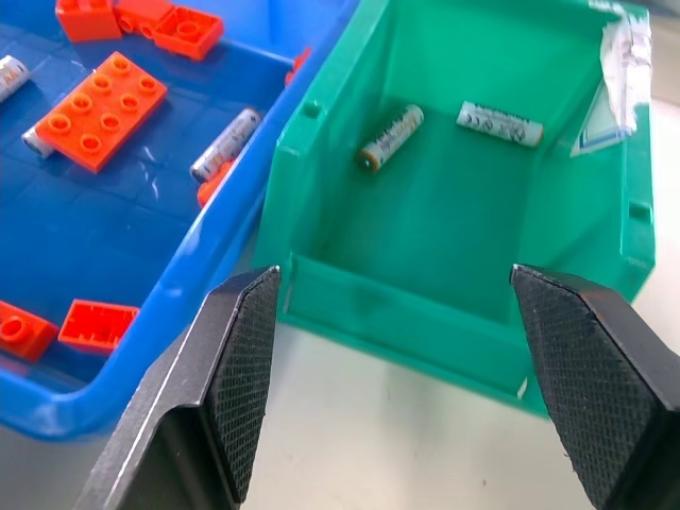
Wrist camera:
Locate the battery in 3D relative to the camera. Output x, y, z in cm, where the axes are x right, y down, z forward. [-5.7, -5.8, 22.3]
